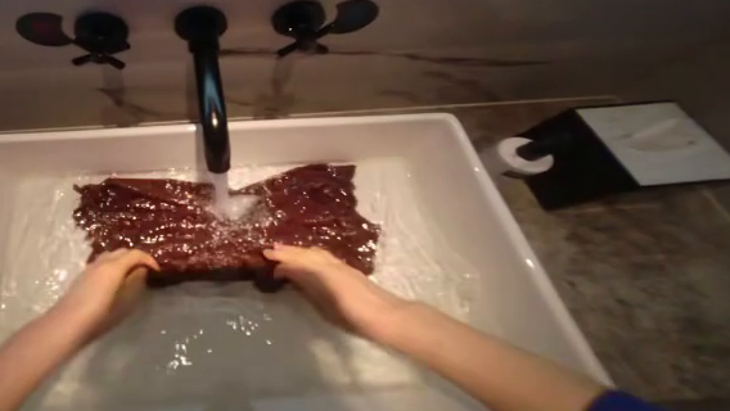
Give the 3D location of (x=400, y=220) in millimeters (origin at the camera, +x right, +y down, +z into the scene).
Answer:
(40, 23, 606)

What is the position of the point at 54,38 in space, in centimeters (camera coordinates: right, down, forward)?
(-29.5, -21.2, 30.2)

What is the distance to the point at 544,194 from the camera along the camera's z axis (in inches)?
30.10

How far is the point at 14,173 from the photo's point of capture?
429 millimetres

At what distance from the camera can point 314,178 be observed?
1.876ft

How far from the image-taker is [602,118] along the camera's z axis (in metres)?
0.657

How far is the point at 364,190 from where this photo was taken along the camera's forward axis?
0.615 meters

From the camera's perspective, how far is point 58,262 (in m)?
0.437

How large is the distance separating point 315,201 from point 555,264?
35.8 centimetres

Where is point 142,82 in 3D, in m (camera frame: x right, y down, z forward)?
(-0.277, -0.205, 0.459)

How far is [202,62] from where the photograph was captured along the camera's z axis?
33.4cm

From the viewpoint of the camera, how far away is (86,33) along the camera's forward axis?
294 mm

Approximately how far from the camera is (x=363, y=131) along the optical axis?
0.627m
